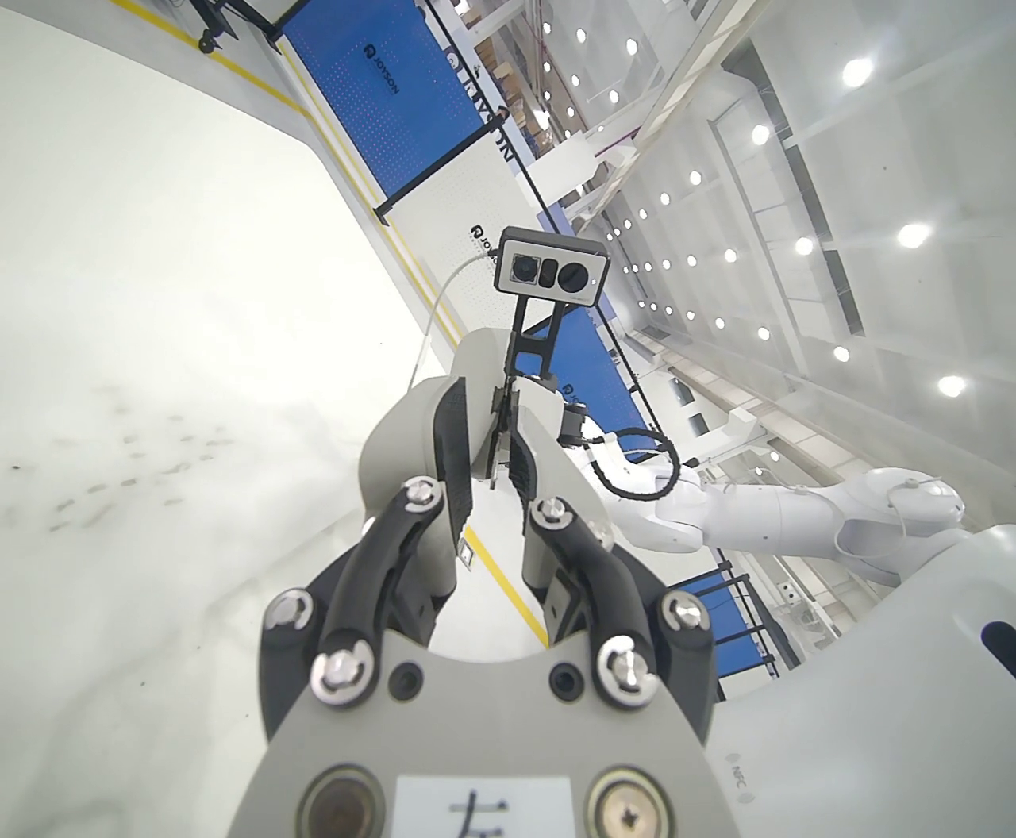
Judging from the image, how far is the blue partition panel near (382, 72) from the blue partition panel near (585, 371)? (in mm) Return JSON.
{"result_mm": 2518}
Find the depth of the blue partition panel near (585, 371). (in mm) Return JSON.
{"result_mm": 2944}
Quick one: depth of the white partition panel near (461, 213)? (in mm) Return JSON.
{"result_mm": 2725}
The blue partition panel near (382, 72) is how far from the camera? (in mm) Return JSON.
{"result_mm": 2441}
